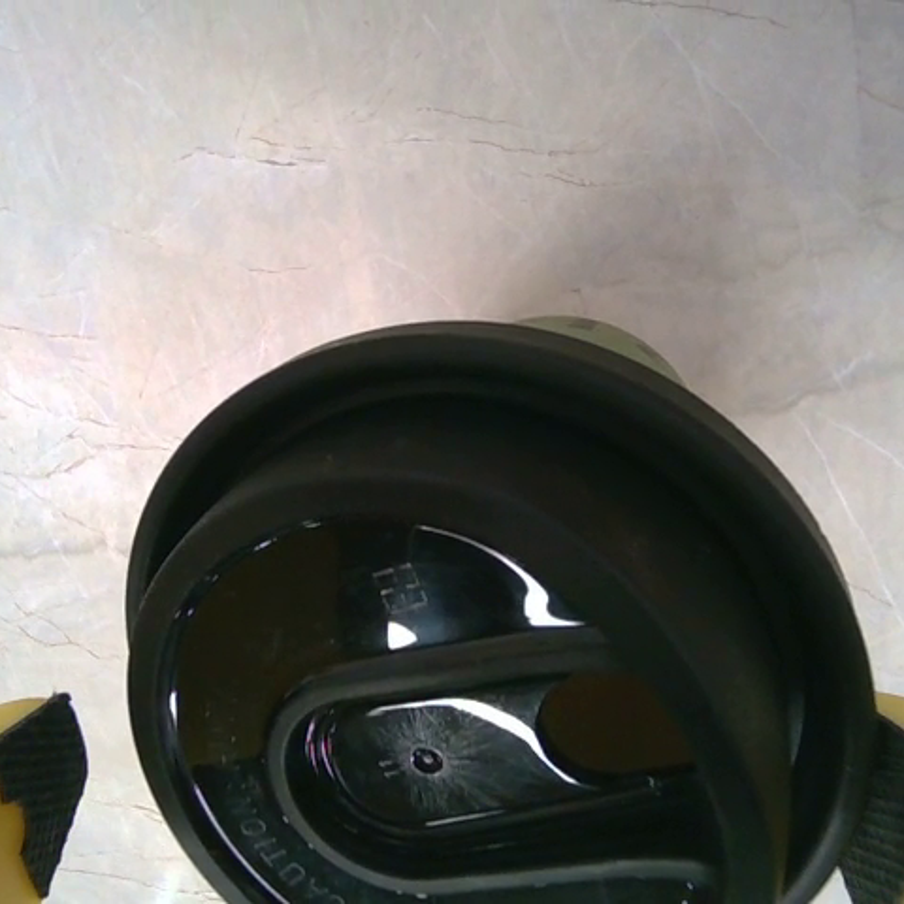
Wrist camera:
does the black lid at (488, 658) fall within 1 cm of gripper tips nope
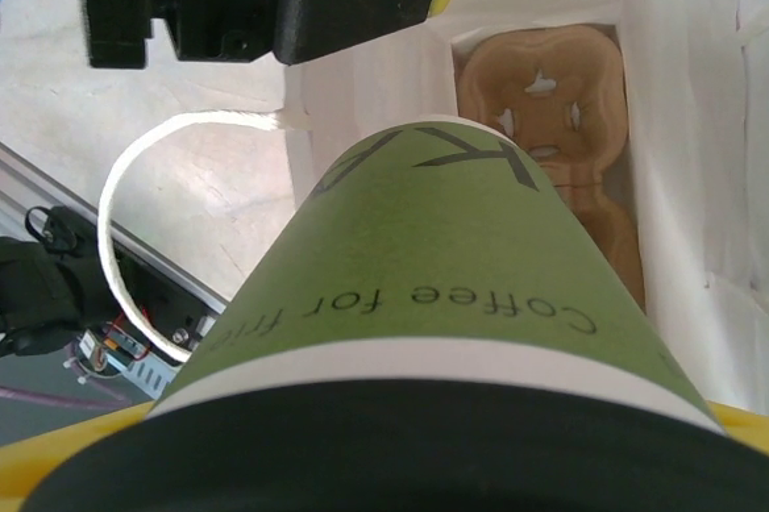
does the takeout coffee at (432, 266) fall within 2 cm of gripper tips nope
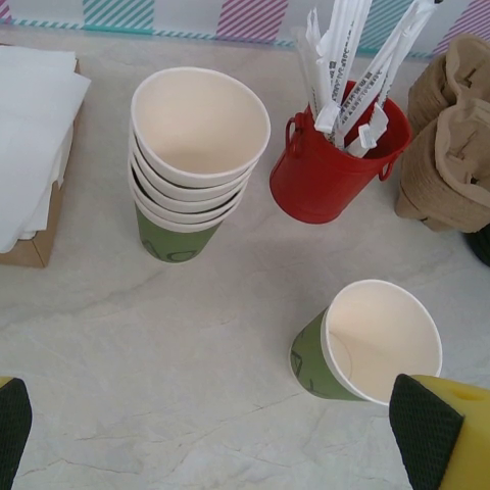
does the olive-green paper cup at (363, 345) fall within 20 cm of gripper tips nope
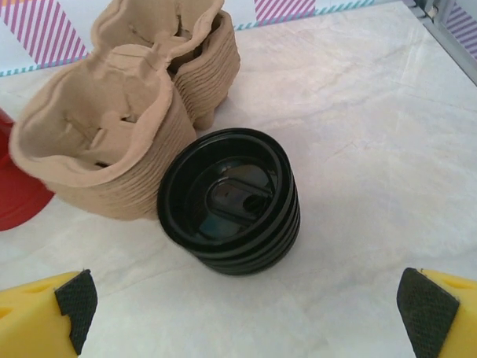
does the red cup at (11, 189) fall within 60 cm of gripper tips yep
